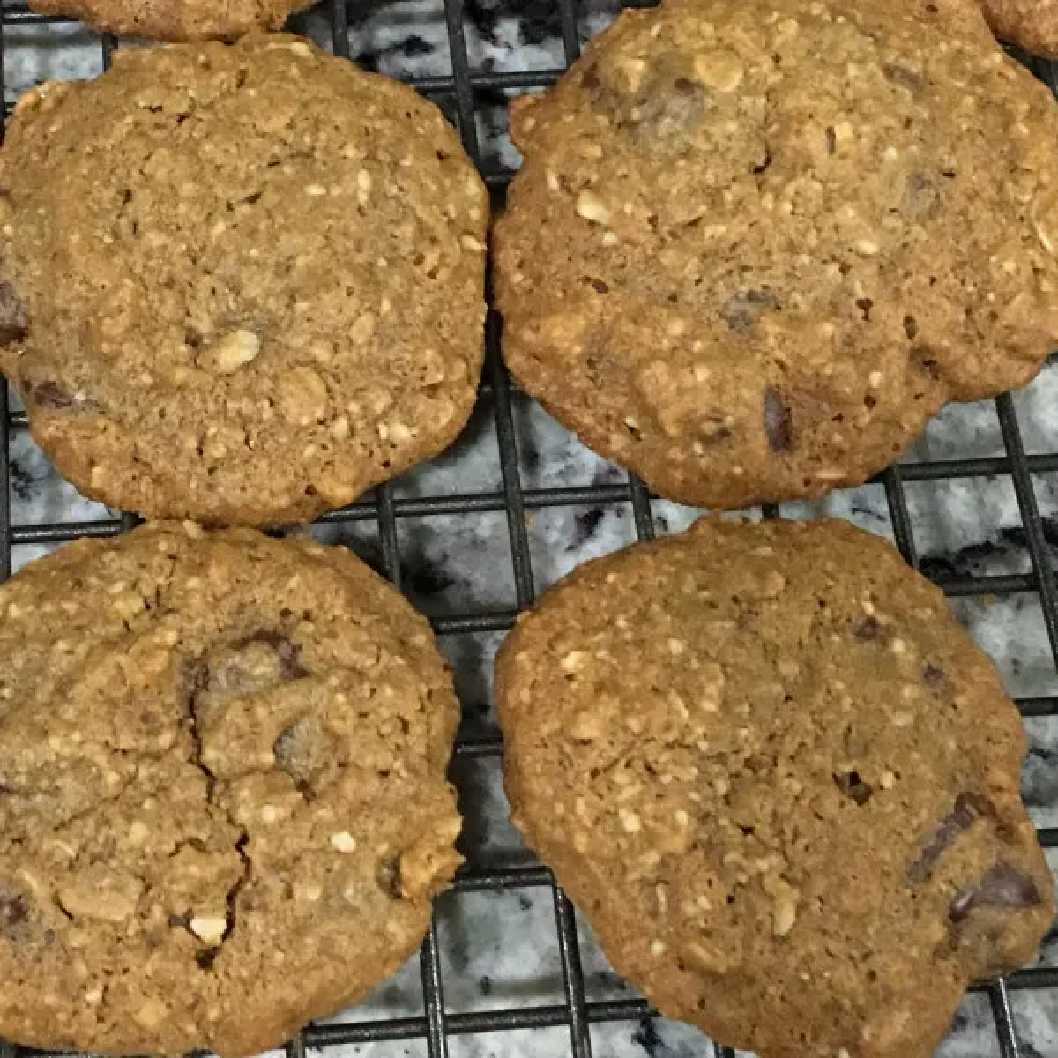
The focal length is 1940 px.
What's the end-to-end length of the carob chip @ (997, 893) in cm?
1.2
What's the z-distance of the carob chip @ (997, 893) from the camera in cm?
26.3
